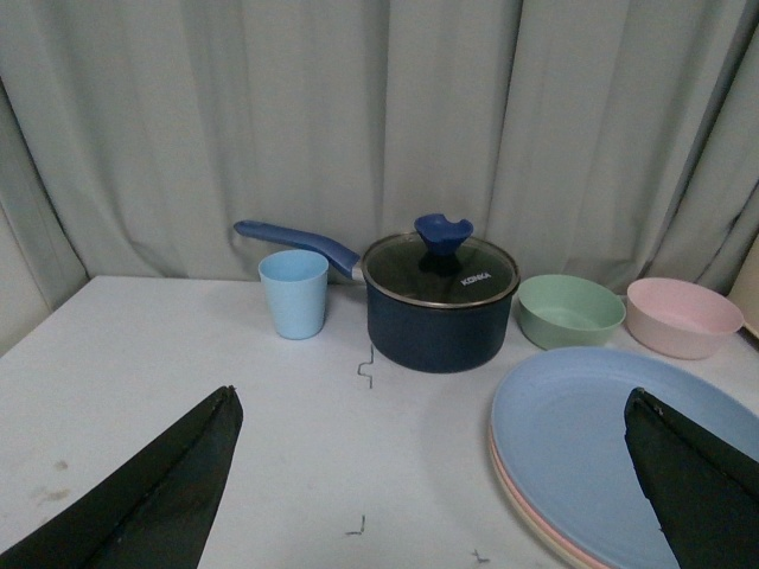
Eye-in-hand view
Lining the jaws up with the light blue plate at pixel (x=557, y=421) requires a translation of 15.4cm right and 24.7cm down.
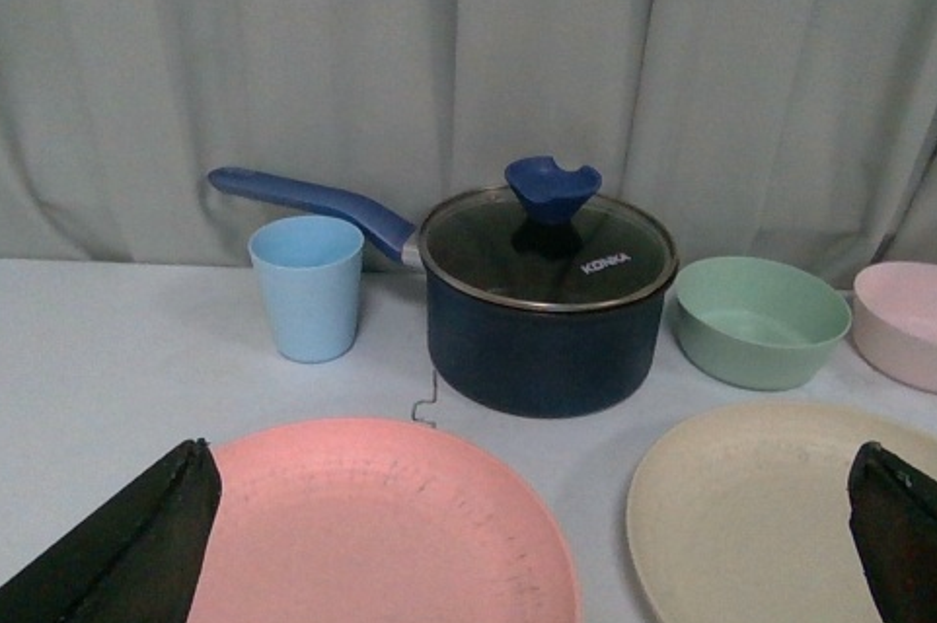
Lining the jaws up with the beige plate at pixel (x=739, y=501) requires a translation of 15.5cm right and 25.0cm down.
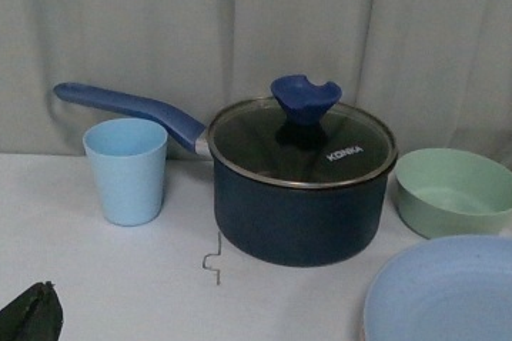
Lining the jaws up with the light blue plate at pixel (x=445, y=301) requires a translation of 16.3cm right and 24.5cm down.
